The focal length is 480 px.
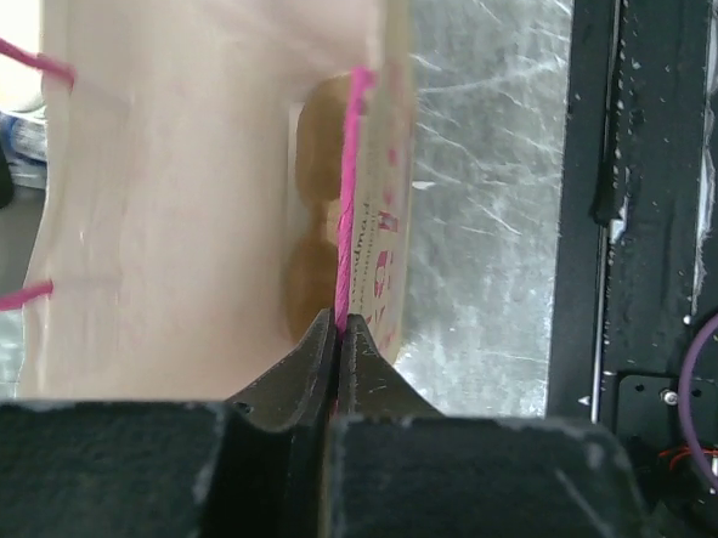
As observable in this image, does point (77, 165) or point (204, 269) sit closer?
point (77, 165)

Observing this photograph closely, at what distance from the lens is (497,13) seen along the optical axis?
392 mm

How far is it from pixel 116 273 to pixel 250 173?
112 mm

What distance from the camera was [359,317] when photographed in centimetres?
13.8

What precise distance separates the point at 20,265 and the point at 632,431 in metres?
0.491

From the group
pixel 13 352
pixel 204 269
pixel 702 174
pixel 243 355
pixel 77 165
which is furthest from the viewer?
pixel 13 352

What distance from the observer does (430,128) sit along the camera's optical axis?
407mm

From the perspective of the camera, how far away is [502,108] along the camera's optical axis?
39.4 centimetres

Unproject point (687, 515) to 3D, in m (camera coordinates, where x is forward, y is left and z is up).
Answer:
(0.271, -0.191, -0.143)

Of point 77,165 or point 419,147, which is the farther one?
point 419,147

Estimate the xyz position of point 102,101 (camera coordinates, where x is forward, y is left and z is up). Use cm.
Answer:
(18.5, 10.0, 6.5)

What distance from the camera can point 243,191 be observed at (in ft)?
0.921

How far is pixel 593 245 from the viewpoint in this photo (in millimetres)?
382

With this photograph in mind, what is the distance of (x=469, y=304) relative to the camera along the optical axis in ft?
1.326

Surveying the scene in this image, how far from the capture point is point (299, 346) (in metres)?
0.112

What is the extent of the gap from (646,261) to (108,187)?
0.376 meters

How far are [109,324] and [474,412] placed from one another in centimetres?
30.8

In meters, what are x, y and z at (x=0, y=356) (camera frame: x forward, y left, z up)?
(0.513, 0.388, -0.095)

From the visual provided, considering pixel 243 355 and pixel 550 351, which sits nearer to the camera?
pixel 243 355

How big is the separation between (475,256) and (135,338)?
0.916 ft

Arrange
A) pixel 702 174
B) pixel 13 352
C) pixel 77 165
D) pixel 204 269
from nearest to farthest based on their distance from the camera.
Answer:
pixel 77 165, pixel 204 269, pixel 702 174, pixel 13 352

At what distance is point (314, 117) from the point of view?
1.075 feet

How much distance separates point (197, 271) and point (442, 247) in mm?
225
